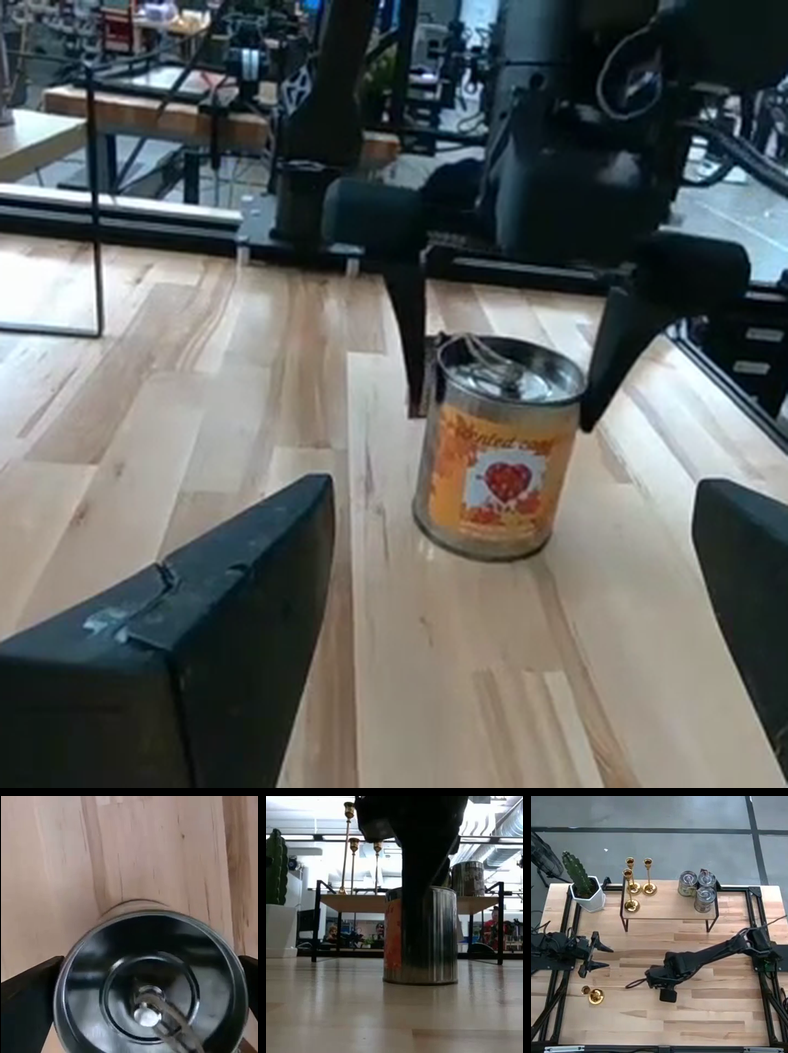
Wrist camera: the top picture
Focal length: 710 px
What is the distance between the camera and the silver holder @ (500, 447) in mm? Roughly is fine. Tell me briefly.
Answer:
It's roughly 333 mm from the lens.
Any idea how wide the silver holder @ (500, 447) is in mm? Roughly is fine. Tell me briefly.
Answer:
Looks like 74 mm.
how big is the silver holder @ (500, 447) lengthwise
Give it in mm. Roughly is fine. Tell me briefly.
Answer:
I'd guess 114 mm.
